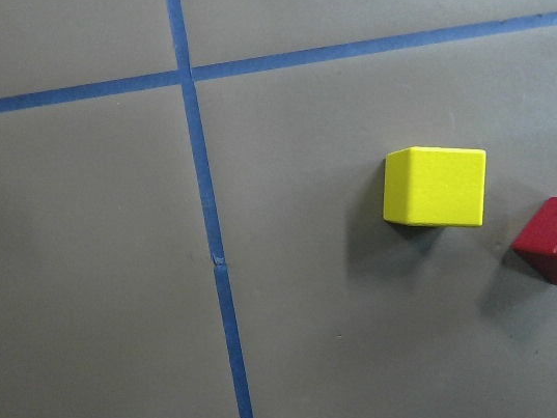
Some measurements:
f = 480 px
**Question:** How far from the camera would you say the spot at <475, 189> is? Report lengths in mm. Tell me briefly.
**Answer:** The distance from the camera to the spot at <475, 189> is 312 mm.

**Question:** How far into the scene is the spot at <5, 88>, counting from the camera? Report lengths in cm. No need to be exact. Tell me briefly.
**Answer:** Measured from the camera, the spot at <5, 88> is 33 cm away.

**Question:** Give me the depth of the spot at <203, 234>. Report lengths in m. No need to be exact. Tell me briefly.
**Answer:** Measured from the camera, the spot at <203, 234> is 0.34 m away.

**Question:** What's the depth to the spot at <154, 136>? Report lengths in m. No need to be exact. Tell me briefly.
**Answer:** The distance from the camera to the spot at <154, 136> is 0.34 m.

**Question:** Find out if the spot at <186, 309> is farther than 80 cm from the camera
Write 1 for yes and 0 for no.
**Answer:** 0

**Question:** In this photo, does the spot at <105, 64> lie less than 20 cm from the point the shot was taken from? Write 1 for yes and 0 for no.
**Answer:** 0

